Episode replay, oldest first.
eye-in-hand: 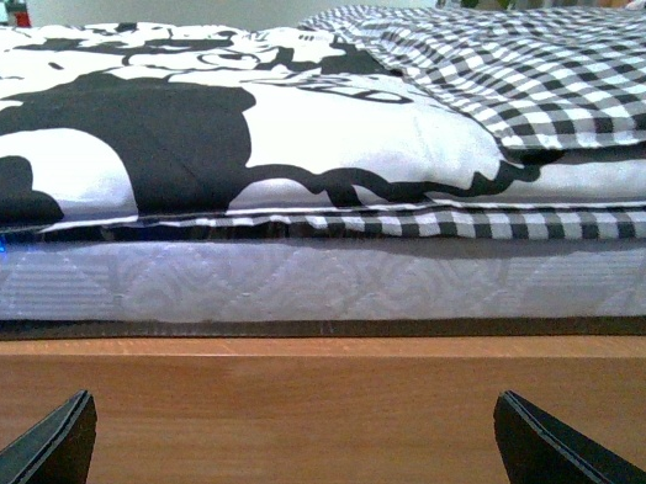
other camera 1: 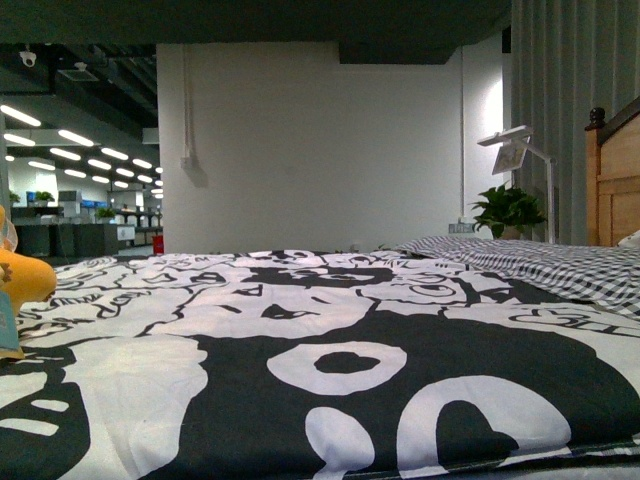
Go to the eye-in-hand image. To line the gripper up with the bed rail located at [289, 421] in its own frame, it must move 14 cm down.
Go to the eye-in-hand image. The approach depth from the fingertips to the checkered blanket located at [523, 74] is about 29 cm.
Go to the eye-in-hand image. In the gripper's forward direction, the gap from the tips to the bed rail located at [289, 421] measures 15 cm.
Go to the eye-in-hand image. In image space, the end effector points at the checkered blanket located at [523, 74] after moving up.
